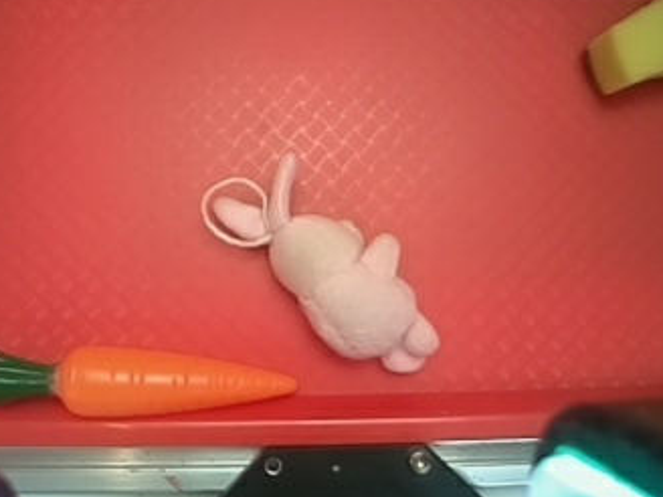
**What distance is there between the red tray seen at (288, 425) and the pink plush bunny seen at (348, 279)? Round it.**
The vector from the red tray seen at (288, 425) to the pink plush bunny seen at (348, 279) has a length of 6cm.

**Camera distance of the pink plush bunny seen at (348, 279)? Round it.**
The estimated depth of the pink plush bunny seen at (348, 279) from the camera is 25cm.

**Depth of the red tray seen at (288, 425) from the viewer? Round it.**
In camera coordinates, the red tray seen at (288, 425) has a depth of 26cm.

